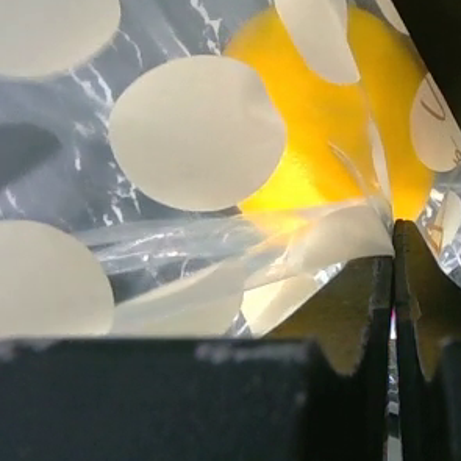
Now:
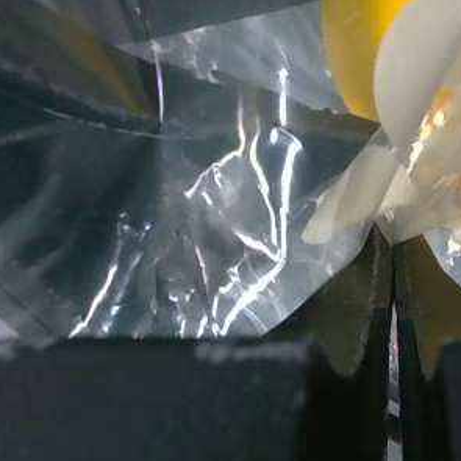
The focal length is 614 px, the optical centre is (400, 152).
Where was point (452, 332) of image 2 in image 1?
on the gripper
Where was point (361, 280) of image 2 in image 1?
on the gripper
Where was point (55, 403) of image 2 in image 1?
on the gripper
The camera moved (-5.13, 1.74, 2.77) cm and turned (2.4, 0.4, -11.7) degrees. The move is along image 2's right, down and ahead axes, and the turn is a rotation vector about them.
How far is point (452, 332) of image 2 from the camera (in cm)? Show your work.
Same point in image 1: it moves with the camera, so can't triangulate
Estimated depth: about 8.1 cm
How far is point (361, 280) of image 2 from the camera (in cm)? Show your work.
Same point in image 1: it moves with the camera, so can't triangulate
Estimated depth: about 10.2 cm
